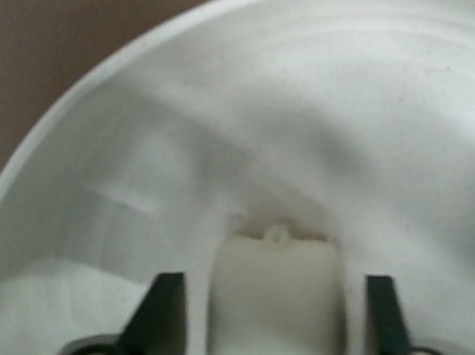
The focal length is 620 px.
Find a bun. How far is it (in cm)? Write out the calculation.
Position in the image: (274, 346)
Edge pixels: (207, 345), (346, 345)
Size in pixels = 346 - 207 = 139 px
True size ≈ 3.4 cm
Distance = focal length * true size / size in pixels = 620 * 3.4 / 139 = 15.2 cm
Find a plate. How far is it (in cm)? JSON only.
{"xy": [435, 125], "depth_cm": 16.2}
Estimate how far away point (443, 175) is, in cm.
16.8
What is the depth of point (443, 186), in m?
0.169
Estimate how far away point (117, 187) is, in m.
0.162
